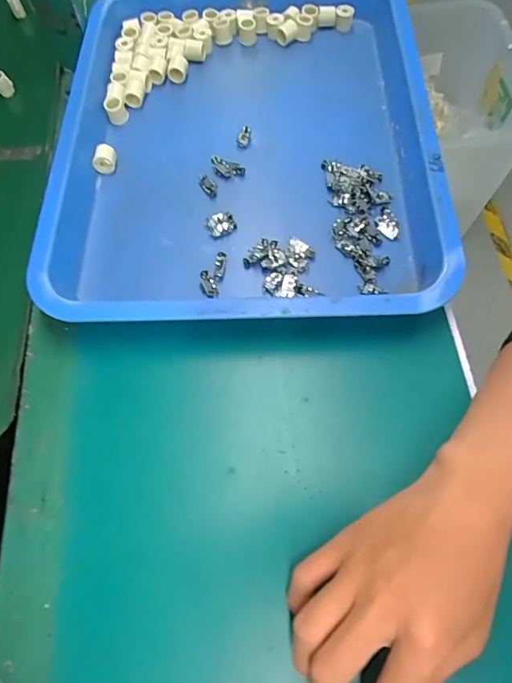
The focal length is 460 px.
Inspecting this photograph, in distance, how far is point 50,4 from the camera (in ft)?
1.55

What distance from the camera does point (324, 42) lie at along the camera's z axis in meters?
0.53

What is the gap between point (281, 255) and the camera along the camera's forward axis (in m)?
0.39

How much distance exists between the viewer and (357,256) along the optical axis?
39.2cm

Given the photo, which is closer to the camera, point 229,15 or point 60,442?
point 60,442

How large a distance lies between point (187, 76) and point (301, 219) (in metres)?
0.23

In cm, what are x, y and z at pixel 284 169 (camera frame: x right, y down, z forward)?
(2.7, -16.4, 44.0)

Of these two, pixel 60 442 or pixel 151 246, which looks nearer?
pixel 60 442

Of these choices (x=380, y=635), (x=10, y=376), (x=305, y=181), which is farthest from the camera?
(x=305, y=181)

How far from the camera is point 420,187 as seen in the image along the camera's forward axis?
0.40 meters

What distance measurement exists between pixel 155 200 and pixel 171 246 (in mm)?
57

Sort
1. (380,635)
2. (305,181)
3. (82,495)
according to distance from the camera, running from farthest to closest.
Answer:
(305,181) > (82,495) > (380,635)

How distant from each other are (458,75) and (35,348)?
1.41 metres

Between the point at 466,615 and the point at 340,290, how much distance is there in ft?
0.79

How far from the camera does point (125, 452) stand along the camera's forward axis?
36.6 cm

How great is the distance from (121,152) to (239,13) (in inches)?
8.78

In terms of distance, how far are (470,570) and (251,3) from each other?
1.966 ft

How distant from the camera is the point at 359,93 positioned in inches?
19.84

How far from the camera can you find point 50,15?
1.577 ft

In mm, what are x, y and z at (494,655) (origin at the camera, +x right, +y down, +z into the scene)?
(191, 251, 356)

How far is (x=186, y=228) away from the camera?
0.42m

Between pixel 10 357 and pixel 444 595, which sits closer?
pixel 444 595

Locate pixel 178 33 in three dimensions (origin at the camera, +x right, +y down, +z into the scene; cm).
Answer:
(-8.7, -34.4, 52.1)
